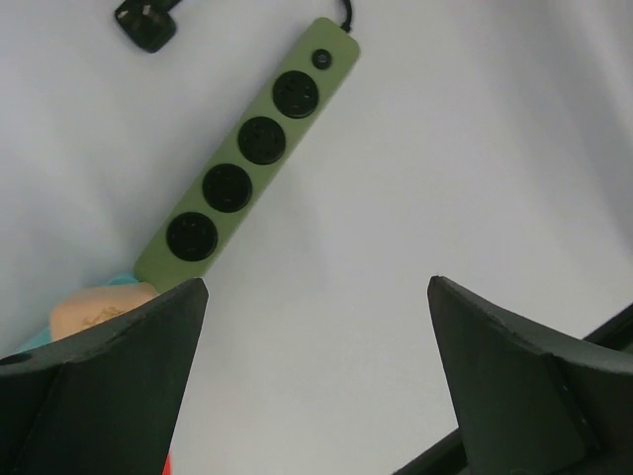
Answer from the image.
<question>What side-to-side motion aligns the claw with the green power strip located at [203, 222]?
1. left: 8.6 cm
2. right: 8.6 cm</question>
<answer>1.</answer>
